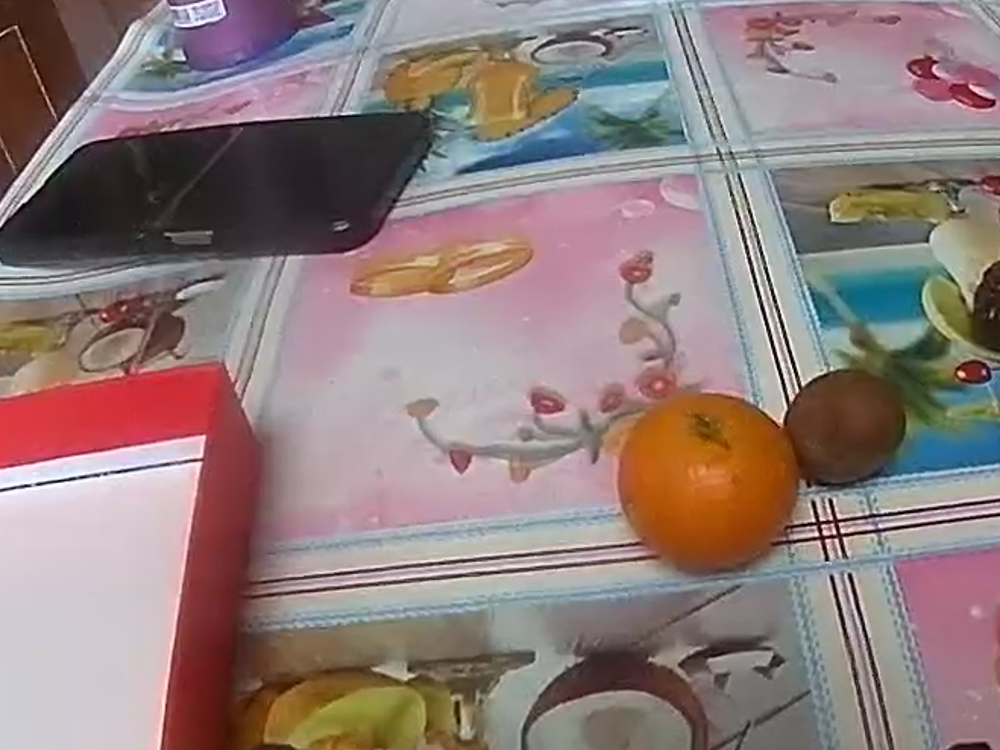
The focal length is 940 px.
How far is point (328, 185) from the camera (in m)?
0.29
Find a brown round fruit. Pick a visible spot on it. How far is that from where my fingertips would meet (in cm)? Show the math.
Where the fingertips would meet: at (615, 749), depth ≈ 13.1 cm
Brown round fruit: at (845, 422), depth ≈ 18.7 cm
Forward = object depth − fingertip depth = 18.7 − 13.1 = 5.6 cm
Right of the fingertips ≈ 4.7 cm
Down from the fingertips ≈ -5.2 cm
Total distance = √(forward² + right² + down²) = √(5.6² + 4.7² + (-5.2)²) = 9.0 cm
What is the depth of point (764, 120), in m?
0.30
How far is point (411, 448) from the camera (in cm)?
22.1
